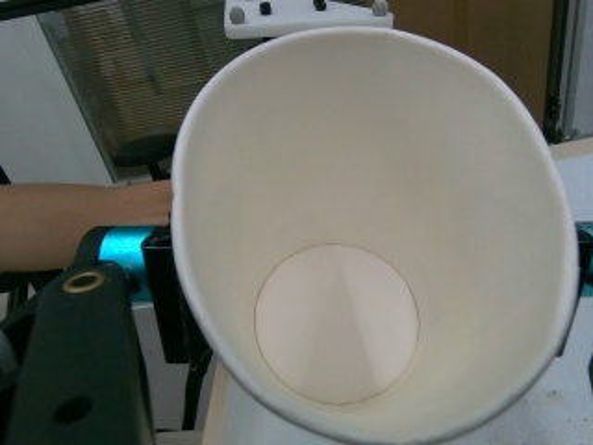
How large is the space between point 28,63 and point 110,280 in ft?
7.691

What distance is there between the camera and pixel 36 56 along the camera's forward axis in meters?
1.920

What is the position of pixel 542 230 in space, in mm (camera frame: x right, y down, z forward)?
(56, 2, 88)

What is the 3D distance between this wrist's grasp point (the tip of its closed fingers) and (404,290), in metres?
0.038

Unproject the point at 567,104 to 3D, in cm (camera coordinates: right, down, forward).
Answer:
(129.9, -56.4, 184.6)

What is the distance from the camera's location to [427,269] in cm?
12.9

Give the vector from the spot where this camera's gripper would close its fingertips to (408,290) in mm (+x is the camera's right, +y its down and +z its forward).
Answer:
(24, 17, 25)

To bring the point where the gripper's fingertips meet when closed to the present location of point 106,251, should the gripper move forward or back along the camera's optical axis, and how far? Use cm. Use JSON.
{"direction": "back", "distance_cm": 2.5}

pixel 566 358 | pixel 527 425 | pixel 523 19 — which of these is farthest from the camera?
pixel 523 19

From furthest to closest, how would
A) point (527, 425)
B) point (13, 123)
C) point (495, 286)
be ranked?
1. point (13, 123)
2. point (527, 425)
3. point (495, 286)

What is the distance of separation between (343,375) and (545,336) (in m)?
0.068

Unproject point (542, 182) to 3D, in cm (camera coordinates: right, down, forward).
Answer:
(5.6, -0.9, 8.9)

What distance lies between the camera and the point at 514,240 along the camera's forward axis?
96mm

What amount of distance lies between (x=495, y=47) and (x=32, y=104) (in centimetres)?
217.9

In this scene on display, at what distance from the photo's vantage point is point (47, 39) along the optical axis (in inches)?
74.00

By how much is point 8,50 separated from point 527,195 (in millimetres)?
2395

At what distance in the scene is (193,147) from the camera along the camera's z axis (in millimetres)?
90

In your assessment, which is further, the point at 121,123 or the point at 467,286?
the point at 121,123

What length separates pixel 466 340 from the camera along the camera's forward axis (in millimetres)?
103

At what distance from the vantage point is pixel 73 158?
7.128ft

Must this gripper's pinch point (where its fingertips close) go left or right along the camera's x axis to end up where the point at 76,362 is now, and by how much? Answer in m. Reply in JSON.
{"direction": "left", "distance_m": 0.045}

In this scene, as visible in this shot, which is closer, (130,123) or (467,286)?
(467,286)

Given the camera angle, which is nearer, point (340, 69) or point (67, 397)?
point (67, 397)

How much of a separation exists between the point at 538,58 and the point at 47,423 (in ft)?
7.014

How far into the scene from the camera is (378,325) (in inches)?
5.29

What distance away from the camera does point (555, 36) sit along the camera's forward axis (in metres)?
1.682

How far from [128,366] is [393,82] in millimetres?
92
